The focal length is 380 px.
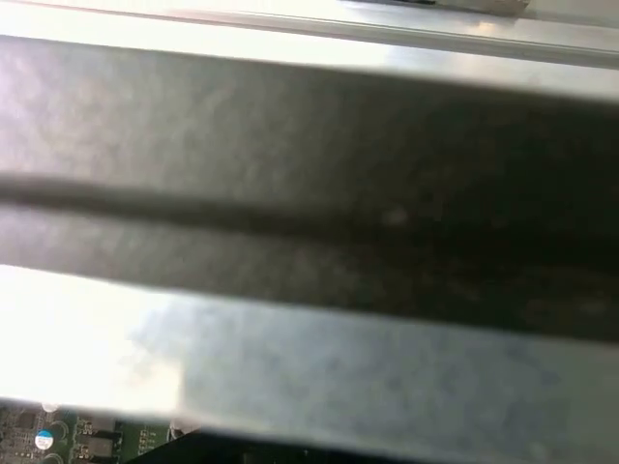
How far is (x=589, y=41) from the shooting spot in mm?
200

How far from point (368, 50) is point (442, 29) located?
4.2 cm

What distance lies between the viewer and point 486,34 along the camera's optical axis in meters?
0.202

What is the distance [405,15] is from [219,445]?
21.7 cm

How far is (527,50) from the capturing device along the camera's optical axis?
0.659 ft

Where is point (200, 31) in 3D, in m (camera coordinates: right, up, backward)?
(-0.059, 0.111, -0.205)

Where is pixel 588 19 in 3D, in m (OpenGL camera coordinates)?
(0.149, 0.116, -0.202)

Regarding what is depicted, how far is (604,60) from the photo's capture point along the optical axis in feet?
0.649

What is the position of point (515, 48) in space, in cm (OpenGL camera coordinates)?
(10.9, 10.0, -20.1)

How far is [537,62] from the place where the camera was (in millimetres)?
200

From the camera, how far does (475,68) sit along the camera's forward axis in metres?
0.200

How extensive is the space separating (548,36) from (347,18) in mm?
108

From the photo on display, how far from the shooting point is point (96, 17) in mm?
206

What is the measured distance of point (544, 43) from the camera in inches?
7.91

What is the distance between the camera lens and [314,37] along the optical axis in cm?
20.3

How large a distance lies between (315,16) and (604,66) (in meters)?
0.153

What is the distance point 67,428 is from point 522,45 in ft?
0.952
